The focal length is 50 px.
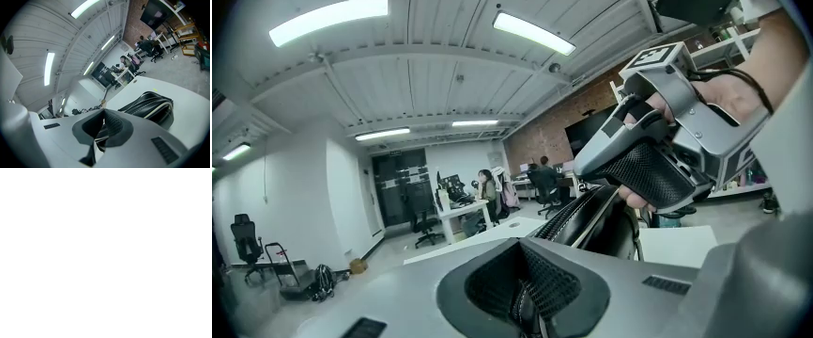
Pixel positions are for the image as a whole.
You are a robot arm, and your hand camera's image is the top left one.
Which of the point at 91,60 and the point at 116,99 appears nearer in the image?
the point at 116,99

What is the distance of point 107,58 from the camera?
146.47 inches

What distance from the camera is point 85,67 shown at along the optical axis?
312.9cm

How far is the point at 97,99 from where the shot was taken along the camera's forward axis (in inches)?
115.37

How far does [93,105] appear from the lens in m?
3.083

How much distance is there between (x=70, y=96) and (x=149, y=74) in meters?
4.712

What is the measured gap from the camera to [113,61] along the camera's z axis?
3.709 metres

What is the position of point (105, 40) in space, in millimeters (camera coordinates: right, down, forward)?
(21, -2682, 2338)

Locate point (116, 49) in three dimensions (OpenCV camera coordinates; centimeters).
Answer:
(88.8, -287.6, 336.0)

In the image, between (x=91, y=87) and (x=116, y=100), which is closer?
(x=116, y=100)

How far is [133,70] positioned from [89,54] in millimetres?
2483

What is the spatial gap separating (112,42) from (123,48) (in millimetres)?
1032

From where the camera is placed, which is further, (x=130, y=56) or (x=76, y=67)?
(x=76, y=67)

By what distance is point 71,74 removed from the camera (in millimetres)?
2551

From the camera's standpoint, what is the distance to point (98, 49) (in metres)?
2.618

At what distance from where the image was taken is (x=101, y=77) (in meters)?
4.323

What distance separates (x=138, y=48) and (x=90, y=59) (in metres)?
3.163

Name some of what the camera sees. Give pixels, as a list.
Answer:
- black leather bag (149, 105)
